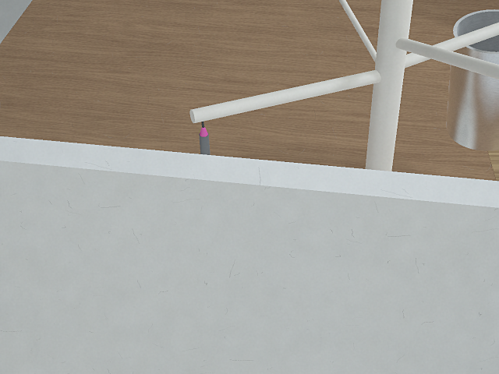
Question: I want to know how far the surface at <385, 139> is from the camera.
Answer: 0.707 m

Question: hey which is further back, the surface at <206, 205> or the surface at <232, 102>
Answer: the surface at <232, 102>

Question: Identify the one closer to the camera: the surface at <416, 22> or the surface at <456, 132>.
Answer: the surface at <456, 132>

Question: What's the camera depth reading for the surface at <267, 4>?
Answer: 1.140 m

Question: Can you tell how far the surface at <474, 135> is from the camera?
Answer: 0.750 m

